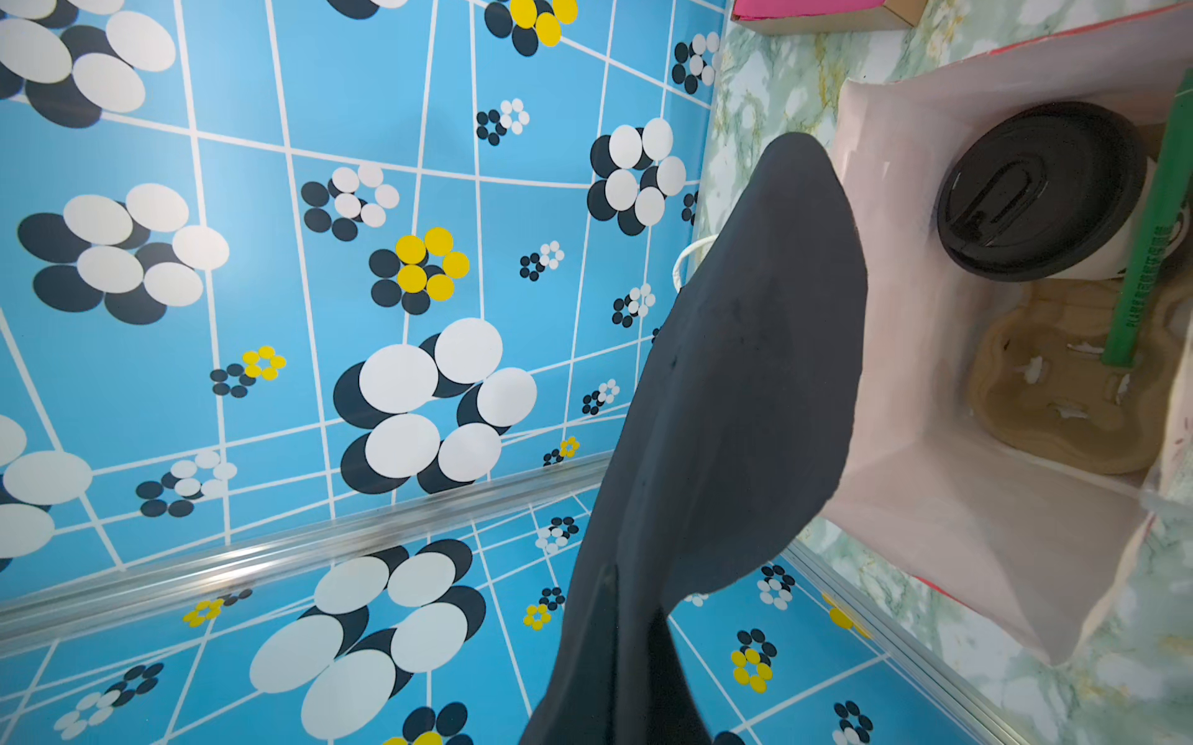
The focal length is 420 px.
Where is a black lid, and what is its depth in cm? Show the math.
Position in the image: (1039, 189)
Edges: (998, 124), (1086, 257)
Size in the image = √((1086 - 998)² + (257 - 124)²) = 159 px
True size ≈ 8.0 cm
Depth = focal length × true size / size in the image = 420 × 8.0 / 159 = 21.1 cm
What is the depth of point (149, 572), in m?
0.44
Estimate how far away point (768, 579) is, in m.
0.57
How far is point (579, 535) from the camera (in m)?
0.61
